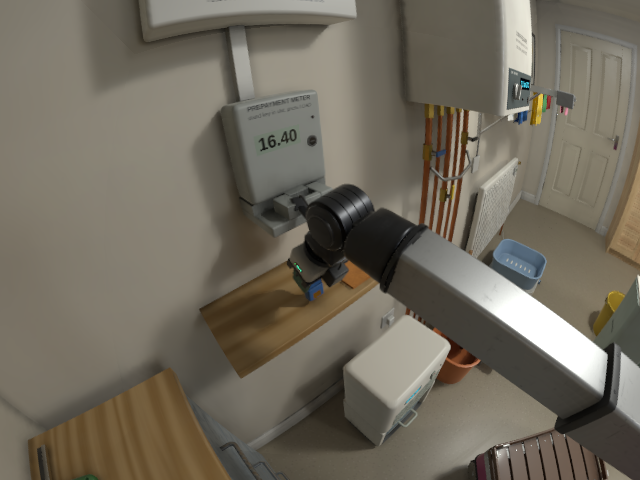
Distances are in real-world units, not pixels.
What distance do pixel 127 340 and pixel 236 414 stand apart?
1.747 feet

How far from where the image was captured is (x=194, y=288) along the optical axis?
0.53 meters

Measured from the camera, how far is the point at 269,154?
0.44 metres

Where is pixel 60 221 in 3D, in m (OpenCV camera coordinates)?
(-0.419, -0.030, 0.302)

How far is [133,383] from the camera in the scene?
0.49m

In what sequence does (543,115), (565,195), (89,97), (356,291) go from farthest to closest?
(565,195) → (543,115) → (356,291) → (89,97)

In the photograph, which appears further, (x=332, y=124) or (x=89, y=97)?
(x=332, y=124)

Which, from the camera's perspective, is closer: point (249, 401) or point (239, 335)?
point (239, 335)

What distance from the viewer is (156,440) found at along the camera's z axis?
33.1cm

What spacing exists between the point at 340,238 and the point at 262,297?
0.31 m

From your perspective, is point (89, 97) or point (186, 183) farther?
point (186, 183)

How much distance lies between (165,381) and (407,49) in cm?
98.0

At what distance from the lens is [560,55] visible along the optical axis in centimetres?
149.6

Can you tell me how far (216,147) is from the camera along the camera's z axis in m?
0.45

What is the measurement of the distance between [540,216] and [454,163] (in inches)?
89.88

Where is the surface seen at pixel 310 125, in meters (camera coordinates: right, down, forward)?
(-0.017, -0.209, 0.470)

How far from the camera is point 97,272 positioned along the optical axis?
1.227 ft

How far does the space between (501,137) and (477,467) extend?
5.963 ft

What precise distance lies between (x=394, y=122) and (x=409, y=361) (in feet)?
2.35

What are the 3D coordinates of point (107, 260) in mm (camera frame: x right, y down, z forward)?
(-374, 36, 382)

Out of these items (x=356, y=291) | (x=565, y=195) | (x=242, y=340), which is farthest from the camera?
(x=565, y=195)

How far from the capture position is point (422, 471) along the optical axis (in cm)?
81.5

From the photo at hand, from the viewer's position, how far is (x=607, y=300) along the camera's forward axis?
1006 millimetres
